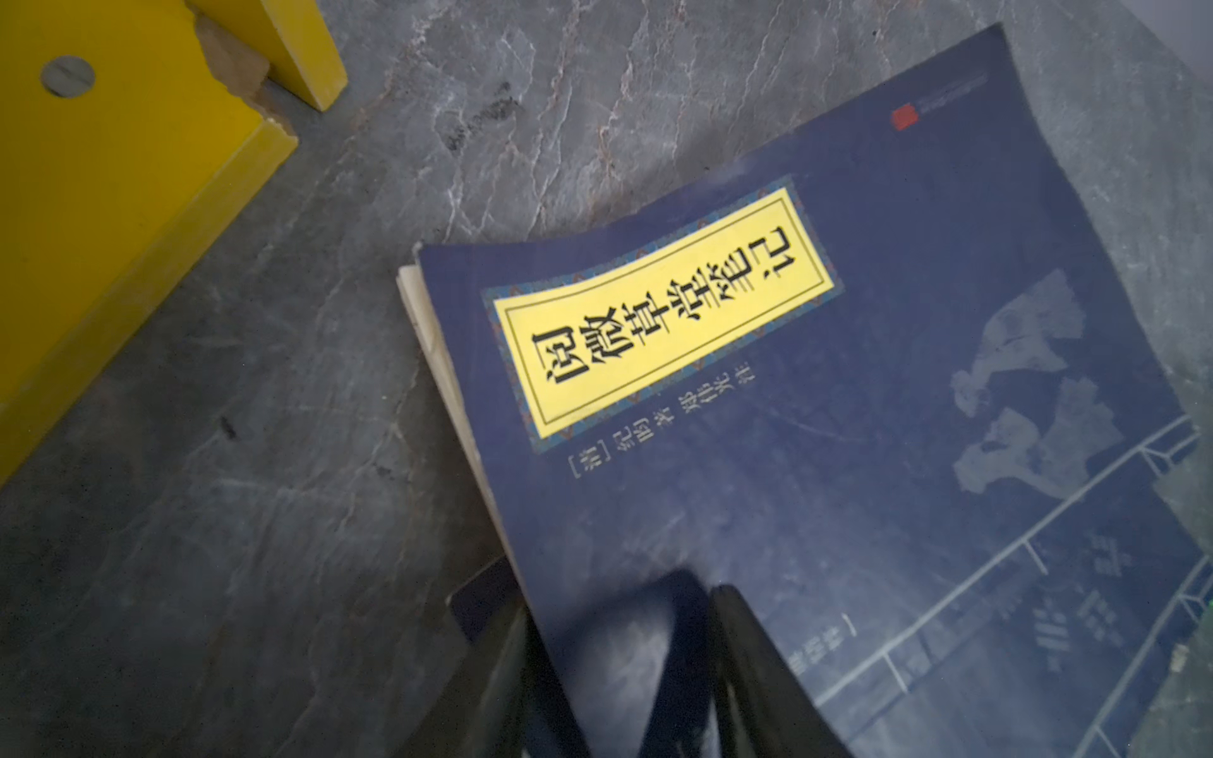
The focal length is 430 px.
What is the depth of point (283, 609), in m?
0.10
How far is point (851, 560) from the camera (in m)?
0.10
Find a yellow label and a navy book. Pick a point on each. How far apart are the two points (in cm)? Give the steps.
Yellow label: pixel (600, 335), depth ≈ 10.4 cm
Navy book: pixel (819, 388), depth ≈ 11.2 cm
Offset across the image ≈ 5.8 cm
Depth offset = 11.2 - 10.4 = 0.8 cm
Distance = √(offset across the image² + depth offset²) = √(5.8² + 0.8²) = 5.9 cm
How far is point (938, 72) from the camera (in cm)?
13.1
